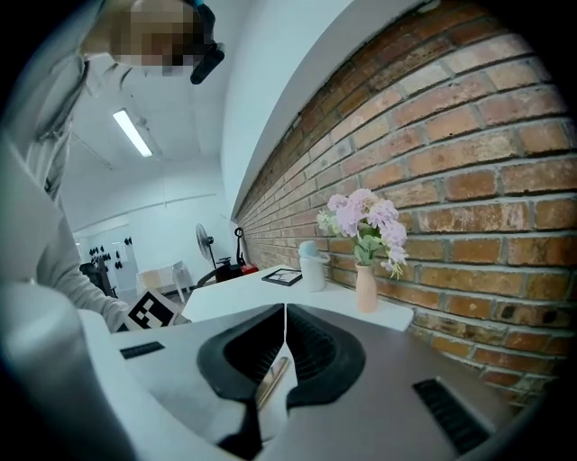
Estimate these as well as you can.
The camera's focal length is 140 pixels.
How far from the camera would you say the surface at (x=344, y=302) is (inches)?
Roughly 14.5 in.
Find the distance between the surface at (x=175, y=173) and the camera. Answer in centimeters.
The surface at (x=175, y=173) sits about 252.4 cm away.
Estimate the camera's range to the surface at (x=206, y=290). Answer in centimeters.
The surface at (x=206, y=290) sits about 66.5 cm away.
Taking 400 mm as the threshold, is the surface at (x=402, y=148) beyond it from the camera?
No.
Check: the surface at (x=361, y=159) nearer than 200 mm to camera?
No.
